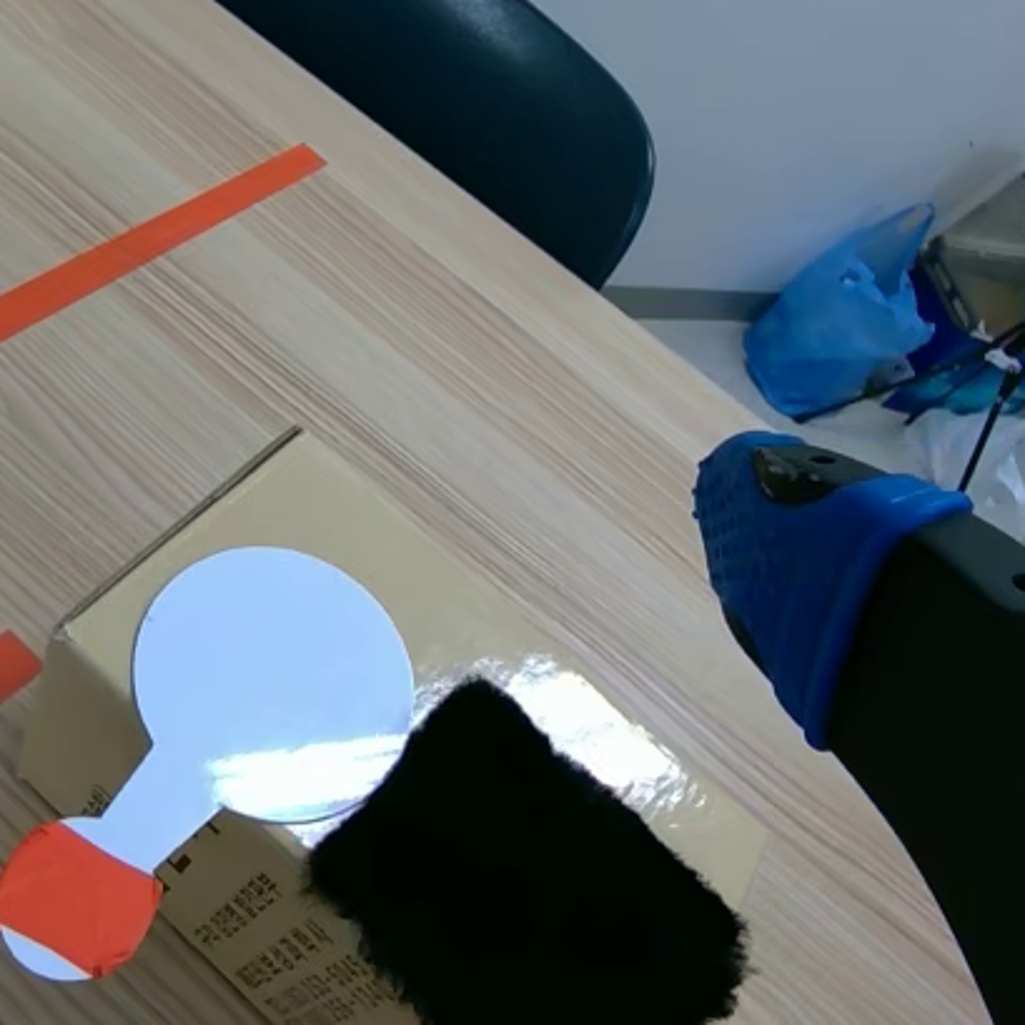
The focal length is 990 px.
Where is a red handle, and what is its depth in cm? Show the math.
Location: (78, 895)
Opposite edges: (7, 862), (144, 936)
Apparent size = √((144 − 7)² + (936 − 862)²) = 156 px
Actual size ≈ 3.1 cm
Depth = focal length × actual size ÷ apparent size = 990 × 3.1 ÷ 156 = 19.7 cm
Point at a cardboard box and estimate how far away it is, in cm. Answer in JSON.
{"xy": [199, 870], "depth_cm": 24.9}
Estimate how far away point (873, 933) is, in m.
0.376
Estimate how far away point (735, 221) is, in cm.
164.7
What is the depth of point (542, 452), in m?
0.473
